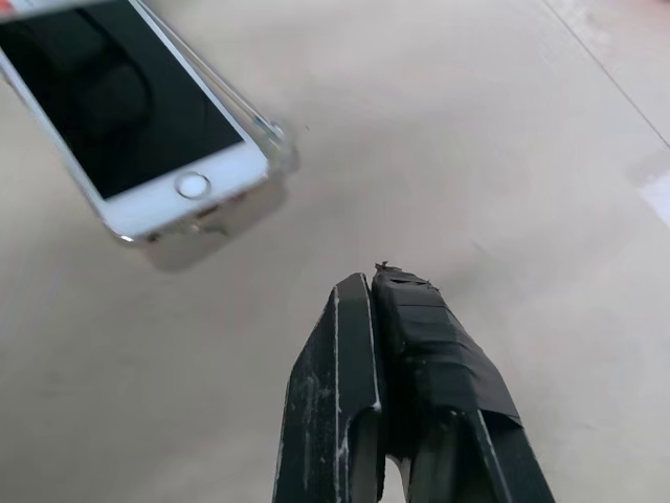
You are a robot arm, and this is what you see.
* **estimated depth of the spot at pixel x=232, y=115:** 158 mm
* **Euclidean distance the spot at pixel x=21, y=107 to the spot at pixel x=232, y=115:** 72 mm
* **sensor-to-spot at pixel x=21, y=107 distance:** 143 mm
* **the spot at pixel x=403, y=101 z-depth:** 176 mm
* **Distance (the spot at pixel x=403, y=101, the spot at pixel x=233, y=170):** 83 mm
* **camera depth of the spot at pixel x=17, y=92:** 137 mm
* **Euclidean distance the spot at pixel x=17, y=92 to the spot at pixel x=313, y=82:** 105 mm
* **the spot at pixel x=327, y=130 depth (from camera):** 164 mm
